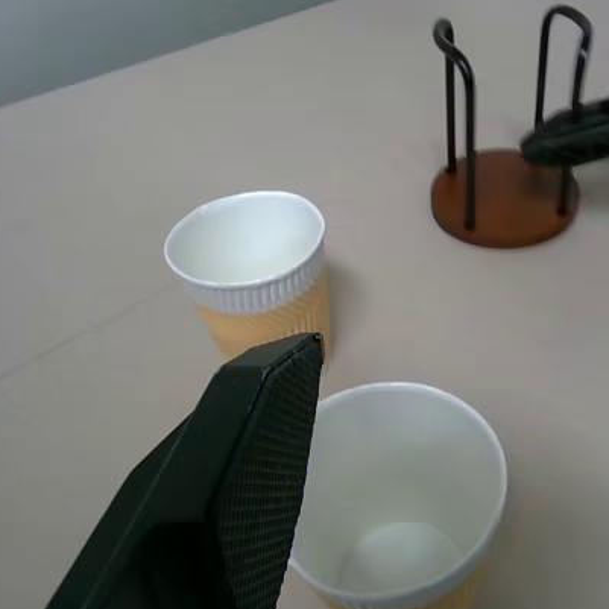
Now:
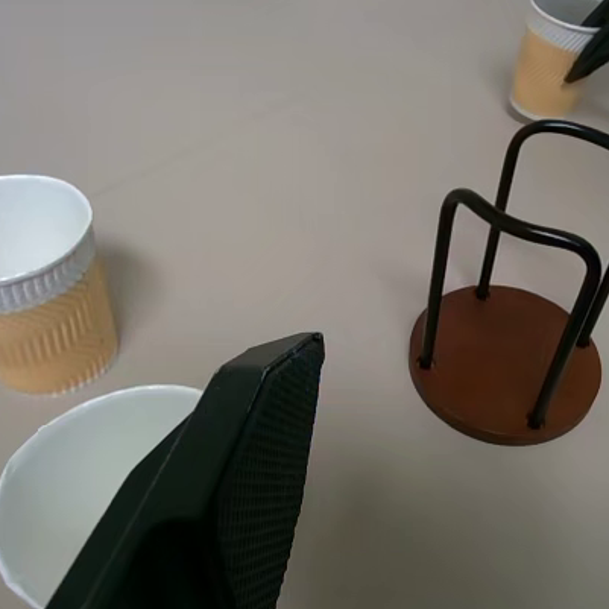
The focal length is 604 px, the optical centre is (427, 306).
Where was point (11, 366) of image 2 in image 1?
hidden
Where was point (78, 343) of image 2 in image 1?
hidden
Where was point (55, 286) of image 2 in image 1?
[294, 289]
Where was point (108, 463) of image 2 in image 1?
[340, 456]
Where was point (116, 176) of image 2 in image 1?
[328, 196]
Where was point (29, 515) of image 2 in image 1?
hidden
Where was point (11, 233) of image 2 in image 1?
[254, 243]
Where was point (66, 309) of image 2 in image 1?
[300, 311]
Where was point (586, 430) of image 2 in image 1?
out of view
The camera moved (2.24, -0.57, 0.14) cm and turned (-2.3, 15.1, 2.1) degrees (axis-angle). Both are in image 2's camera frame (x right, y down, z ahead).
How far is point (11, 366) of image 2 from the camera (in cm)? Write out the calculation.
In image 1: hidden, so can't triangulate
Estimated depth ≈ 24.6 cm
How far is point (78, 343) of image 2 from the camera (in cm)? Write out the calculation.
In image 1: hidden, so can't triangulate
Estimated depth ≈ 25.6 cm
